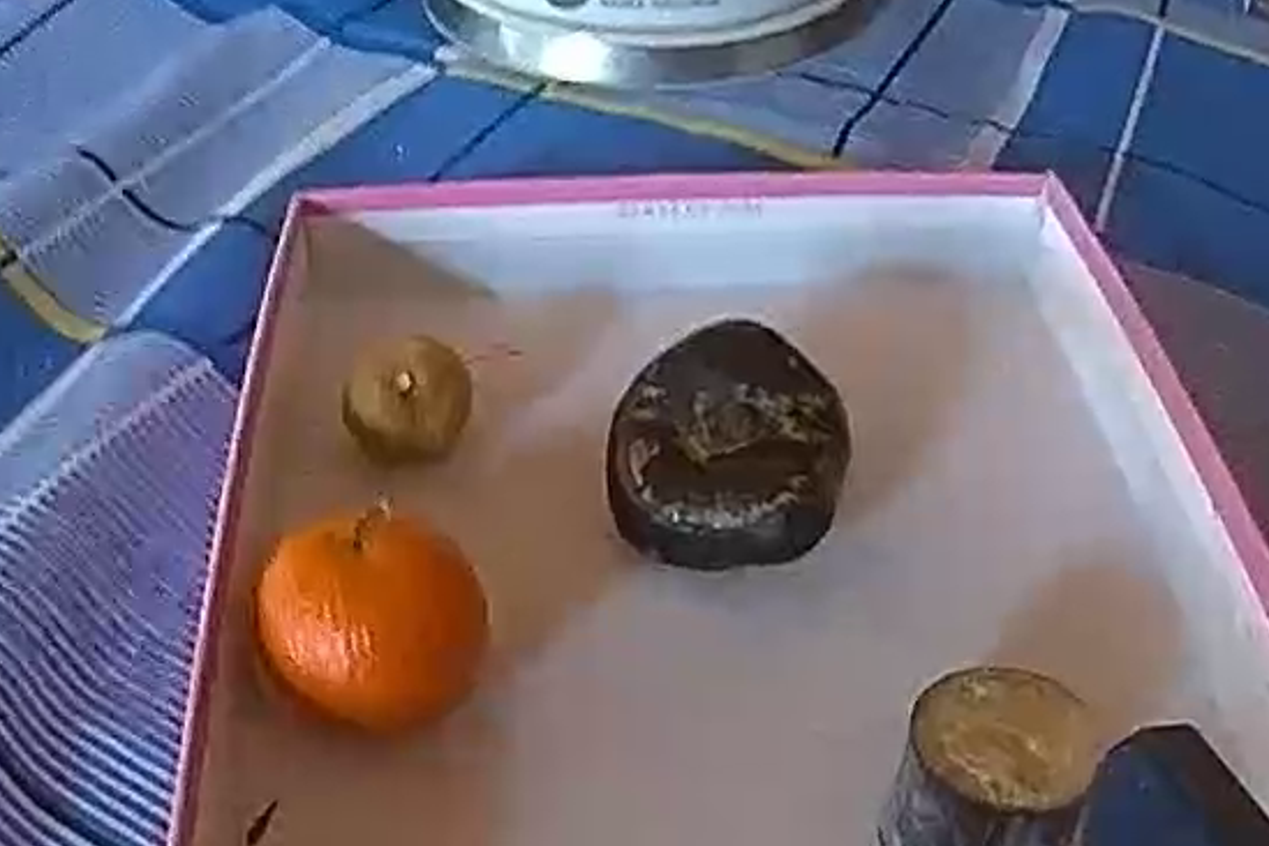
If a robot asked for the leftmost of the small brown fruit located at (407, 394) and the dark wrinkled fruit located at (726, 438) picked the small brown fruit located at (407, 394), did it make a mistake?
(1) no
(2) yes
(1) no
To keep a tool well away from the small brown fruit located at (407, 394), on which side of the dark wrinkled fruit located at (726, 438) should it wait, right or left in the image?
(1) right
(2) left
(1) right
